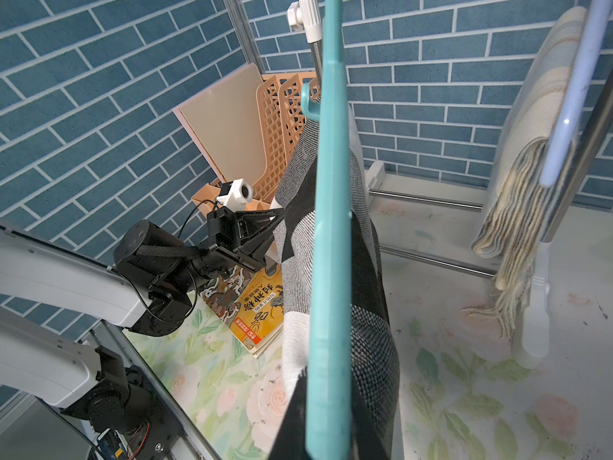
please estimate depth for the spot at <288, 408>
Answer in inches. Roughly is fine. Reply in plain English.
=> The depth of the spot at <288, 408> is 3 in.
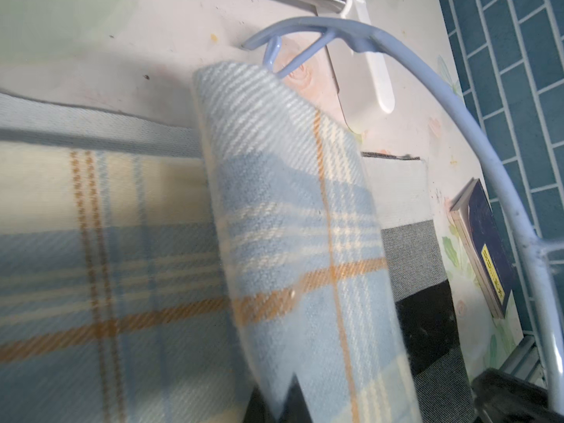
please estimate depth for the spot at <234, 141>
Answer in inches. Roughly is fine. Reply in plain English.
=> The depth of the spot at <234, 141> is 4 in.
